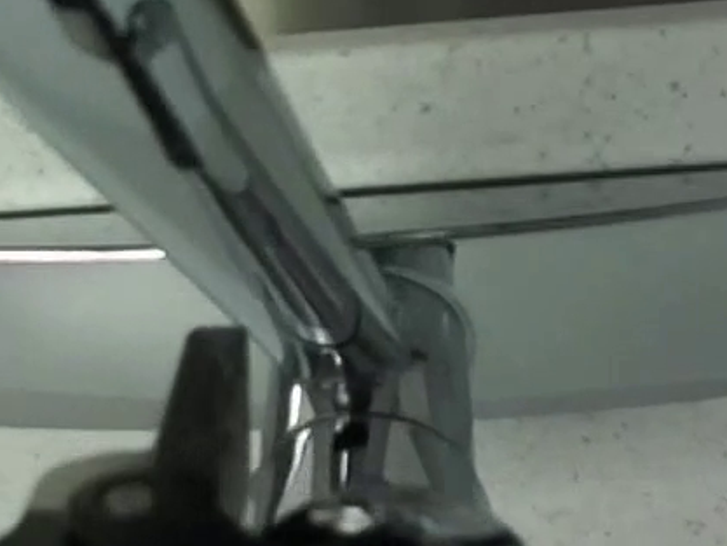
From where the picture was taken, the spot at (258, 136) is about 15 centimetres away.
From where the picture was taken, the spot at (358, 126) is about 27 centimetres away.
From where the picture was taken, the spot at (701, 370) is about 30 centimetres away.
From where the picture was taken, the spot at (548, 506) is about 35 centimetres away.
From where the picture was taken, the spot at (619, 402) is about 31 centimetres away.
